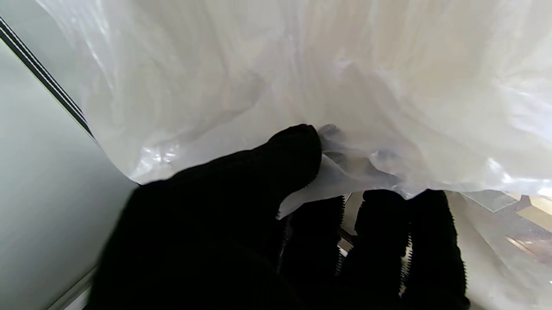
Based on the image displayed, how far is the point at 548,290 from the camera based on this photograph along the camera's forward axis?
0.25 meters

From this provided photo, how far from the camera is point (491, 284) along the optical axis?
310 millimetres

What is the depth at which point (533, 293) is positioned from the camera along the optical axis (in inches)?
10.75
